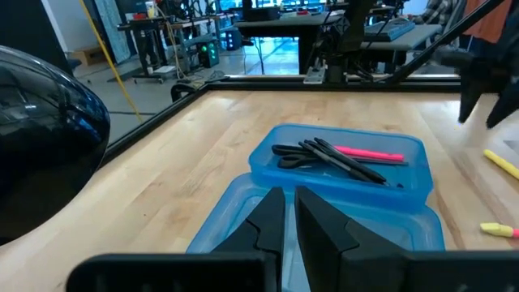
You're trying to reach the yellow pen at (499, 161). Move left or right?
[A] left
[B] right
B

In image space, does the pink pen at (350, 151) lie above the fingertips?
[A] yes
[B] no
A

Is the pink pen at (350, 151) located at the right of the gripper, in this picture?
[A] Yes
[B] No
A

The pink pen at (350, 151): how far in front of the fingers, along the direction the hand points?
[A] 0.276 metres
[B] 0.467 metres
A

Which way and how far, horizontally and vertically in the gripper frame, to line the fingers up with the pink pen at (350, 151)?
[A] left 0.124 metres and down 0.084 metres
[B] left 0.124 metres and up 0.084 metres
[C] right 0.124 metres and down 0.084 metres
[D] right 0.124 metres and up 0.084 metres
C

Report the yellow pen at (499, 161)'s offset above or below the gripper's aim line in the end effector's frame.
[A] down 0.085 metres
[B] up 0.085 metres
A

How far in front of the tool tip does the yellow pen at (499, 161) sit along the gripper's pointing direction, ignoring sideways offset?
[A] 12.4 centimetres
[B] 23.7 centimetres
B

